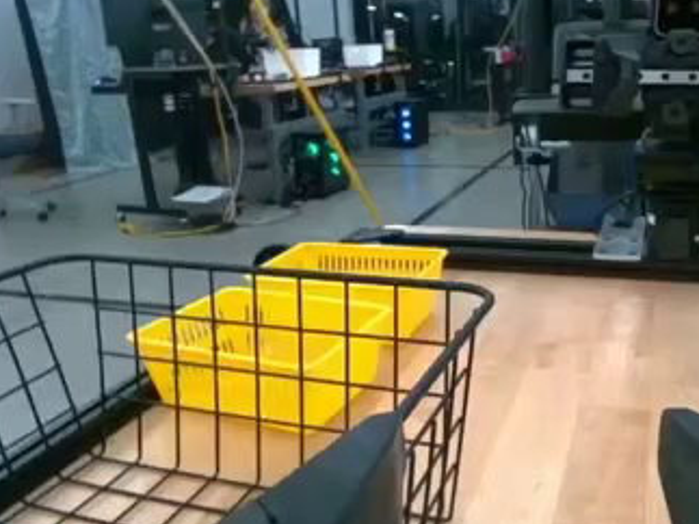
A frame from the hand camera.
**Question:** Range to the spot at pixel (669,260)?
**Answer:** Its depth is about 71.0 centimeters.

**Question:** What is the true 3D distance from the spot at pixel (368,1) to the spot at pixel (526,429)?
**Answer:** roughly 514.0 centimeters

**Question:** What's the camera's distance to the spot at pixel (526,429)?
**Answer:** Depth: 45.8 centimeters.

